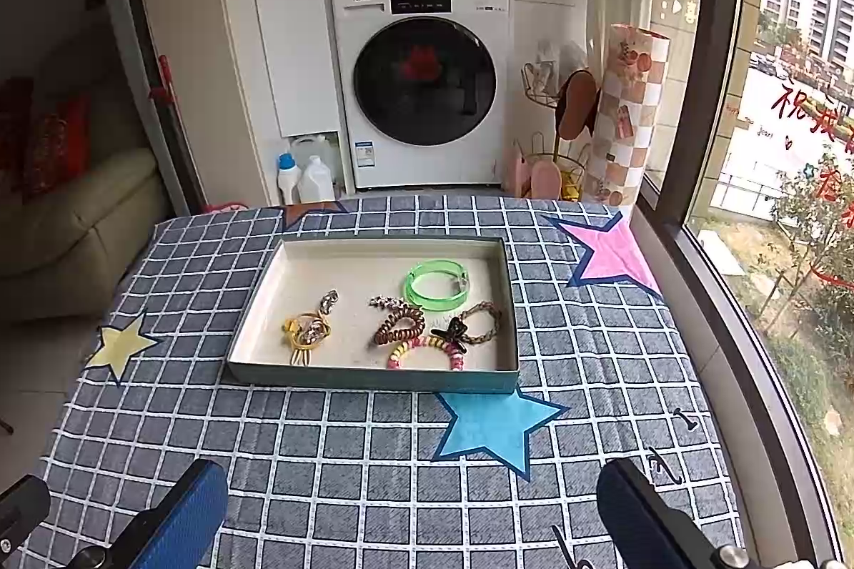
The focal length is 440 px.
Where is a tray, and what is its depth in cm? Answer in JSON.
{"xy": [301, 268], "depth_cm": 56.1}
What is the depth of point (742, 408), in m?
0.866
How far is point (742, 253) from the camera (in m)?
1.018
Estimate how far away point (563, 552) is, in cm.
31.4
